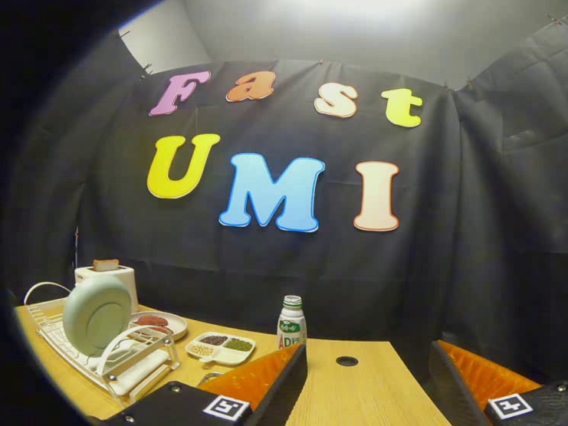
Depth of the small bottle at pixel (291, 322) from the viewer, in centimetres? 44.5 centimetres
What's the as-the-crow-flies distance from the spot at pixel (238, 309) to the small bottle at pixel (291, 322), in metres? 0.427 metres
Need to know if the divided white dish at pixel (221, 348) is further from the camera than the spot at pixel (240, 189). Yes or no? no
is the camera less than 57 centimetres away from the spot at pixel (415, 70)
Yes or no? no
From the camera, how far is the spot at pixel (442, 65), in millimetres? 979 millimetres
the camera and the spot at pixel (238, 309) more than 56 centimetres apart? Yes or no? yes
